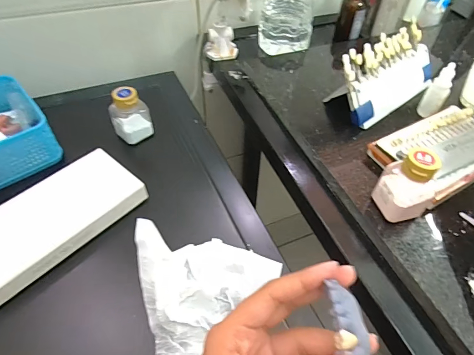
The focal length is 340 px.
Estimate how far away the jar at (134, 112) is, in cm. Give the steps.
Opposite edges: (119, 86), (140, 142)
True size ≈ 8.1 cm
Apparent size = √((140 − 119)² + (142 − 86)²) = 60 px
Distance = focal length × true size / apparent size = 340 × 8.1 / 60 = 45.9 cm
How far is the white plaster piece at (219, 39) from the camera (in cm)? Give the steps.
Opposite edges: (221, 22), (221, 60)
True size ≈ 5.9 cm
Apparent size = 60 − 22 = 38 px
Distance = focal length × true size / apparent size = 340 × 5.9 / 38 = 52.8 cm
